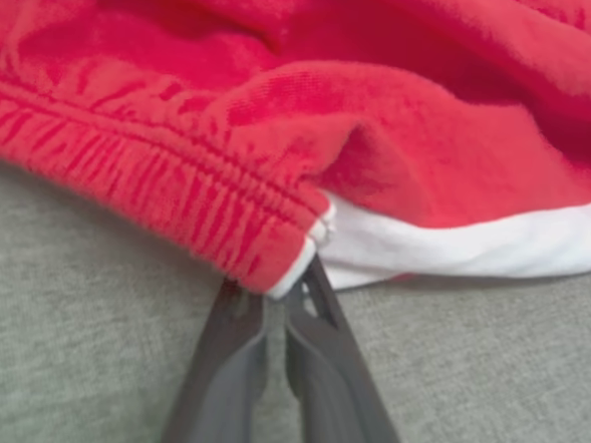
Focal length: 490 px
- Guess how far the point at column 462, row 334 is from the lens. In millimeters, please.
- The distance from the camera to the point at column 462, row 334 is 121 millimeters.
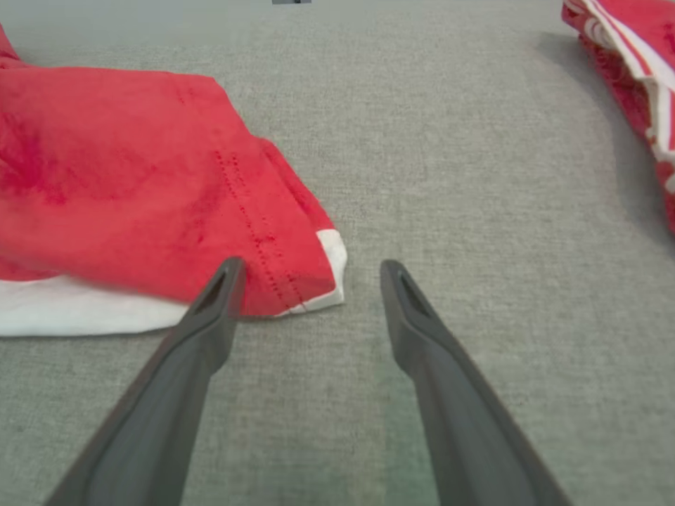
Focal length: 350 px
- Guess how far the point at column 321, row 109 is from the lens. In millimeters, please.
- The distance from the camera to the point at column 321, row 109 is 174 millimeters.
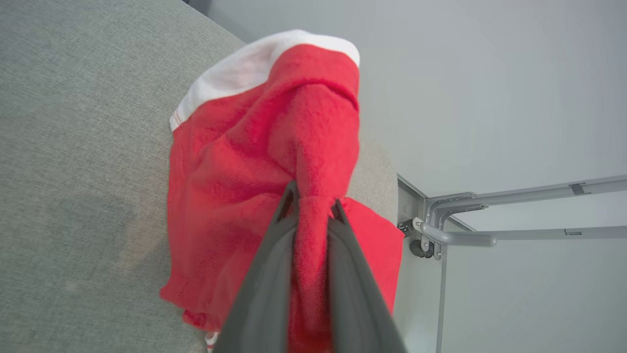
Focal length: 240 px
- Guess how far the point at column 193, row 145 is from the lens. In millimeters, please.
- The distance from the camera to the point at column 193, row 145 is 182 millimeters.
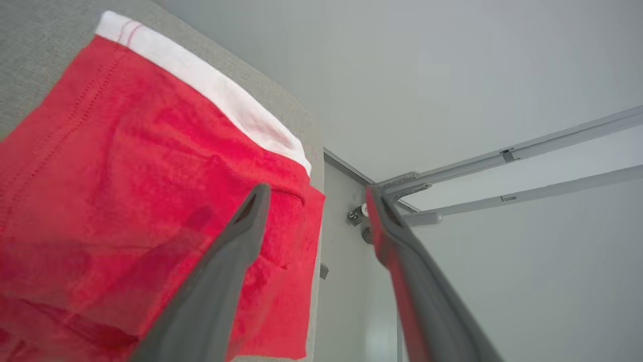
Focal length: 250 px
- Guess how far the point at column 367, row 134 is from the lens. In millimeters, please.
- The distance from the camera to the point at column 367, row 134 is 754 millimeters.
